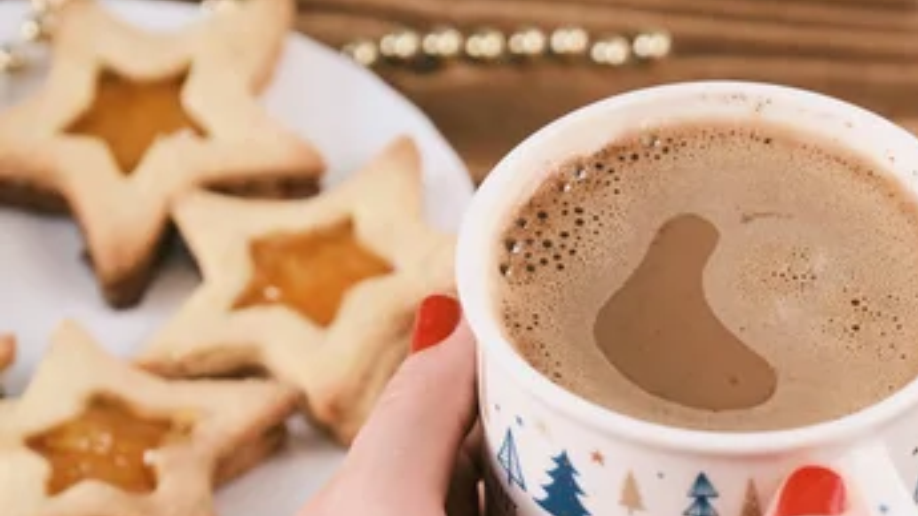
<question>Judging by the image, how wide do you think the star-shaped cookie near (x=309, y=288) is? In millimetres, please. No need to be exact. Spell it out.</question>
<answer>Sixty-four millimetres.</answer>
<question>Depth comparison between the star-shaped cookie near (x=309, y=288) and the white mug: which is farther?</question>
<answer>The star-shaped cookie.</answer>
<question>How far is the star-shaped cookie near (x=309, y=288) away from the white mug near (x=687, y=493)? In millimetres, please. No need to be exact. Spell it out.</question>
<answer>One hundred eighty millimetres.</answer>
